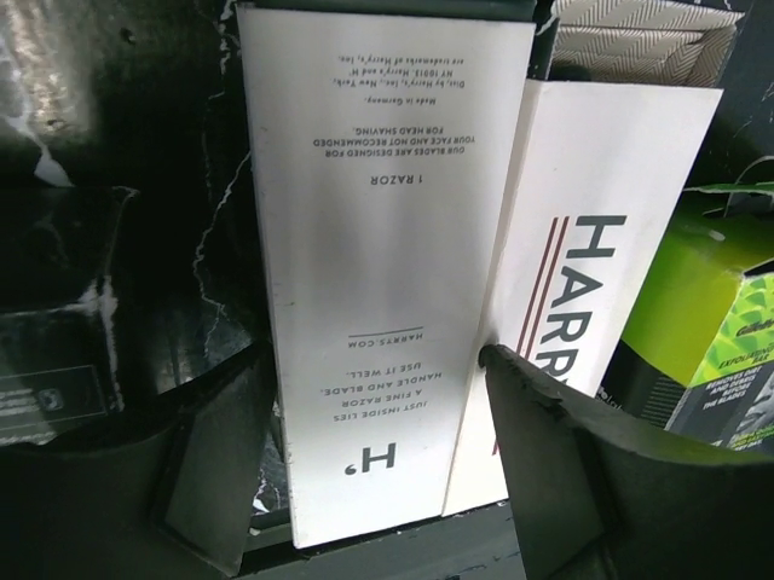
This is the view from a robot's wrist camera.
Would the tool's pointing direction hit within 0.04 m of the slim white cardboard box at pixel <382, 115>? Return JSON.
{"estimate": false}
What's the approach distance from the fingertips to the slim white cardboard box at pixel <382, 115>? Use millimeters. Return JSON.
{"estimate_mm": 5}
